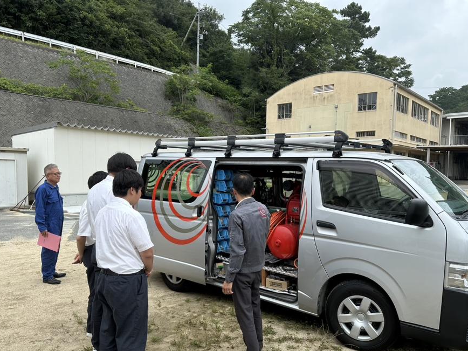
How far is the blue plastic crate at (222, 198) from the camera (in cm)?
487.5
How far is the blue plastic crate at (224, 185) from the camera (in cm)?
491.4
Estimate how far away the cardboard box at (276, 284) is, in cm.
427.0
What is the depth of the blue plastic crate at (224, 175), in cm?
496.9
